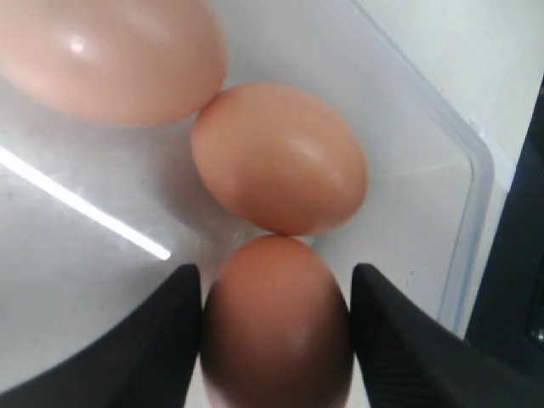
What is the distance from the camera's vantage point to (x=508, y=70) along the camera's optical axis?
0.288 meters

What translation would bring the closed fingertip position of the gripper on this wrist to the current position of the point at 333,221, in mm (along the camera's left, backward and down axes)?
(-17, -7, -21)

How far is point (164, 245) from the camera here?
13.6cm

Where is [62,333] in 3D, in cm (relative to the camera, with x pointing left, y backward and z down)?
(5.7, -11.5, 4.0)

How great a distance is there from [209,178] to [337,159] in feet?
0.122

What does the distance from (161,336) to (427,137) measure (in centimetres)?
18.7

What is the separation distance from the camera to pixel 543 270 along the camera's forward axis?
228mm

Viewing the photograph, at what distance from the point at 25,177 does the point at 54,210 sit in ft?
0.037

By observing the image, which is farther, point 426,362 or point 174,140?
point 174,140

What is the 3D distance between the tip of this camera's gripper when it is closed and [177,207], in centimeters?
4.5

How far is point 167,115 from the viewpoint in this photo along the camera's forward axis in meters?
0.106

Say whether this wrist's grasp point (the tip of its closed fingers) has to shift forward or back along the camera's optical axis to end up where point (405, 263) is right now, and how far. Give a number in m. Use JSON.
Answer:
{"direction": "forward", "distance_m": 0.088}

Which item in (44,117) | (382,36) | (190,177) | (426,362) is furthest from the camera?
(382,36)

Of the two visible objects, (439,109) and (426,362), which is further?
(439,109)

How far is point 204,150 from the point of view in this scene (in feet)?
0.385

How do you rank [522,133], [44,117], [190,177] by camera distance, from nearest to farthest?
[44,117] < [190,177] < [522,133]

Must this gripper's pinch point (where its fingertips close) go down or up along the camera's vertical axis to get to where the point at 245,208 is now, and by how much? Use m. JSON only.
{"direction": "up", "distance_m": 0.025}

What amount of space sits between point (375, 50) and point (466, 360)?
168mm

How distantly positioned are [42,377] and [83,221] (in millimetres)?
60

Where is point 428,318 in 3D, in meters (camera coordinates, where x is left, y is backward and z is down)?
(-0.033, -0.088, 0.028)

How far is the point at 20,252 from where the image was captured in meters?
0.110

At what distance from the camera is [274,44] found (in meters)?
0.172

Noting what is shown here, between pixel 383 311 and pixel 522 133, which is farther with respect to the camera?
pixel 522 133

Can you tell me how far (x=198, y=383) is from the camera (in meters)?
0.134

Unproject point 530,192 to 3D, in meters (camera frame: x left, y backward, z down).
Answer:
(-0.161, -0.262, 0.005)

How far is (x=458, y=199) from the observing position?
0.239 metres

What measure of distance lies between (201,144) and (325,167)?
0.035 metres
